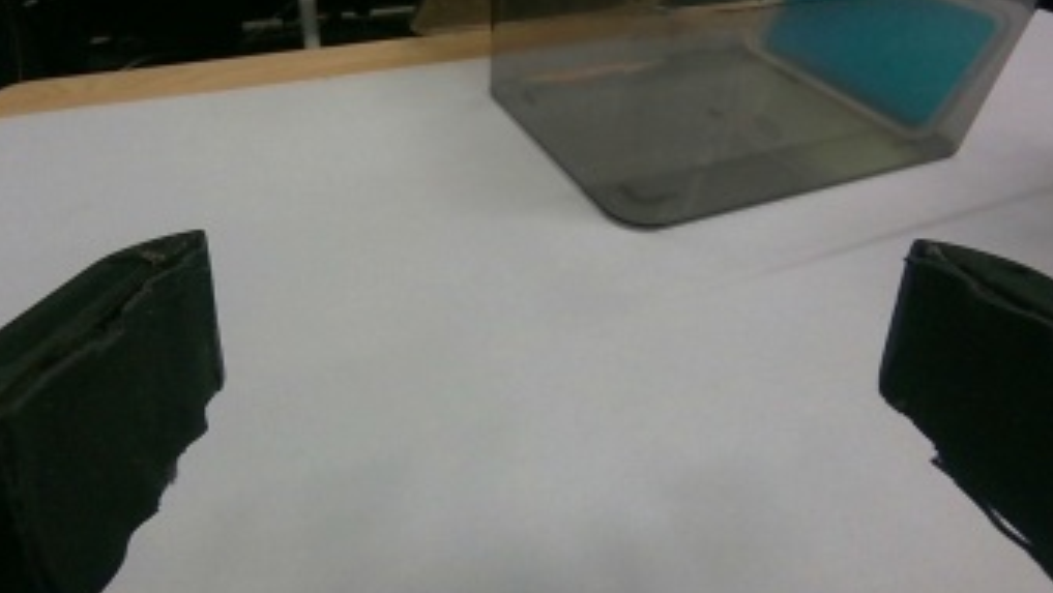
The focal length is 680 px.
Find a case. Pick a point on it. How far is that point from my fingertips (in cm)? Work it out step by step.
Where the fingertips would meet: at (545, 281), depth ≈ 11.4 cm
Case: at (750, 45), depth ≈ 25.9 cm
Ahead = object depth − fingertip depth = 25.9 − 11.4 = 14.5 cm
Right of the fingertips ≈ 9.2 cm
Down from the fingertips ≈ -8.2 cm
Total distance = √(ahead² + right² + down²) = √(14.5² + 9.2² + (-8.2)²) = 19.0 cm
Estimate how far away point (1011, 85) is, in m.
0.444
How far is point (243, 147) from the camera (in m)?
0.344
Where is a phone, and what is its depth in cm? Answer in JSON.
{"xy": [886, 41], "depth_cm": 28.9}
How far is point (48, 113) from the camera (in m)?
0.366
